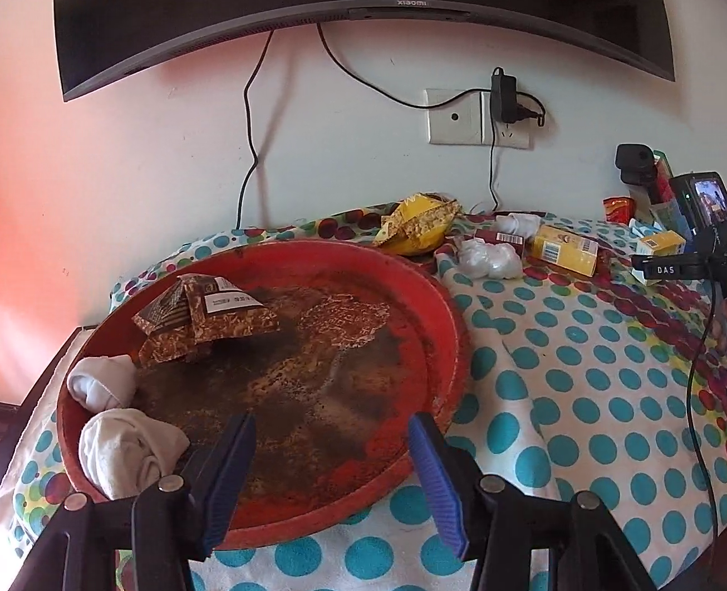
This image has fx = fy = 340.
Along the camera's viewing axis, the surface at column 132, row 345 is 282mm out.
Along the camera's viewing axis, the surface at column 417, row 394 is 228mm out.
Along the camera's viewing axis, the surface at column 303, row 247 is 370mm out.
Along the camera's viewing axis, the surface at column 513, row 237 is 382mm out.
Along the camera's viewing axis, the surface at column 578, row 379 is 225mm out.
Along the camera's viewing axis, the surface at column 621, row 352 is 244mm out.
